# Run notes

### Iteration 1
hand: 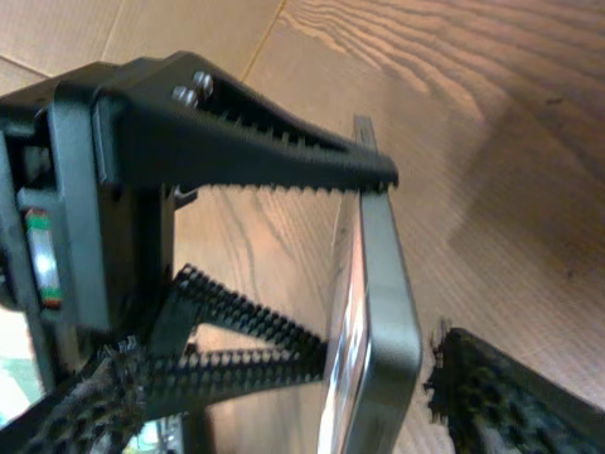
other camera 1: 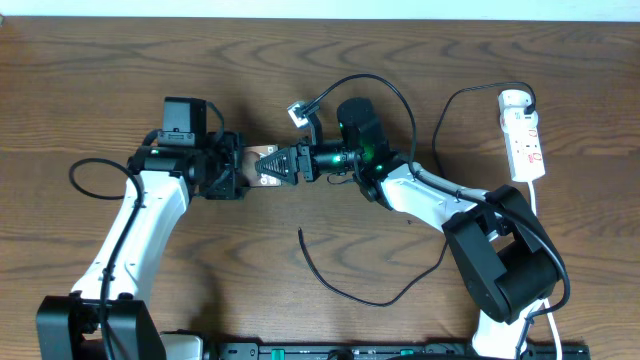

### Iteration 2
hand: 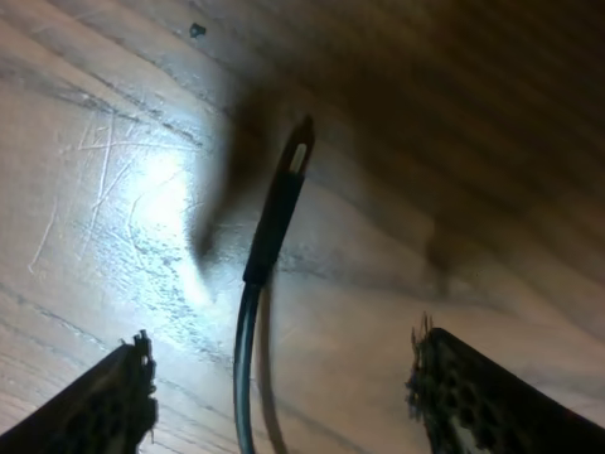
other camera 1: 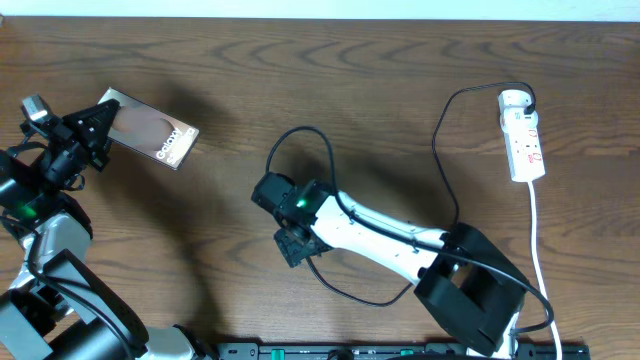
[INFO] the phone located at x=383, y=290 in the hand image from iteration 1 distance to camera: 72 mm
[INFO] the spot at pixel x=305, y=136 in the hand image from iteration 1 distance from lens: 124 mm
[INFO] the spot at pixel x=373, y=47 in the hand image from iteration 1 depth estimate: 392 mm
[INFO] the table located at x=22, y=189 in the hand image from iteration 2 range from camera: 106 mm
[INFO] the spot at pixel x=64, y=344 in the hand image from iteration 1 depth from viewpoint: 116 mm
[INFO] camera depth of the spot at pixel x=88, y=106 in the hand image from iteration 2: 98 mm
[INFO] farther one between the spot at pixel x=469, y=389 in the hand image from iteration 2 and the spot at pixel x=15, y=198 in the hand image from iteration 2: the spot at pixel x=15, y=198 in the hand image from iteration 2
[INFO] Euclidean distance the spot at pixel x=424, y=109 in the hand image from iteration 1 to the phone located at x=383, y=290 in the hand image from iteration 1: 265 mm
